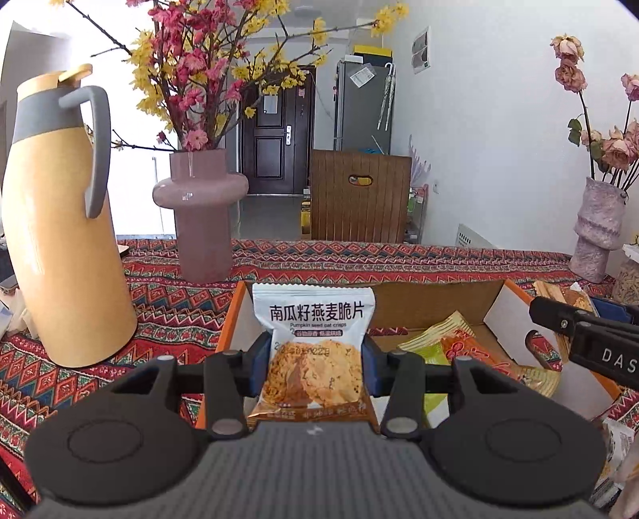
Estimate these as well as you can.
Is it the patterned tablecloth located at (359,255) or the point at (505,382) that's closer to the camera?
The point at (505,382).
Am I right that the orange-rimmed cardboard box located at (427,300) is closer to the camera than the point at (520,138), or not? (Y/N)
Y.
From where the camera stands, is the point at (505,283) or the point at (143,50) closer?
The point at (143,50).
